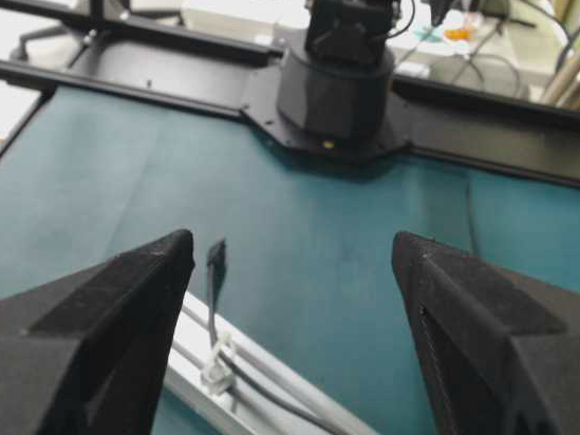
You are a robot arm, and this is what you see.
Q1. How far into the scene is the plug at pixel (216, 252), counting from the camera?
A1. About 59.8 cm.

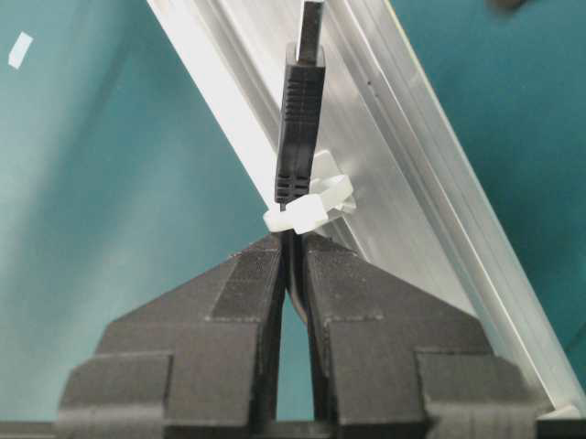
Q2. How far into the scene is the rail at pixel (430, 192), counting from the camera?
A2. About 18.8 cm.

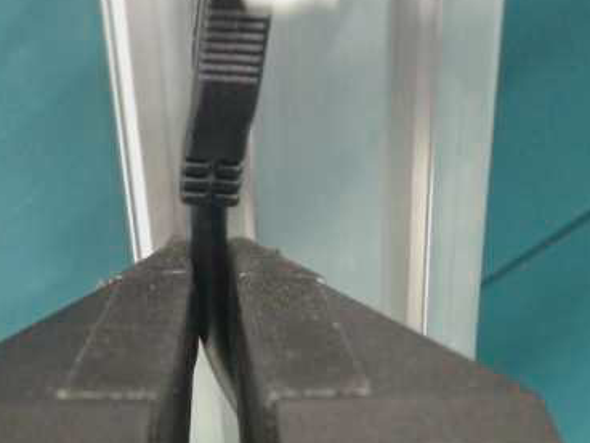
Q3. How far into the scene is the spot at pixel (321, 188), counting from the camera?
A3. About 19.9 cm.

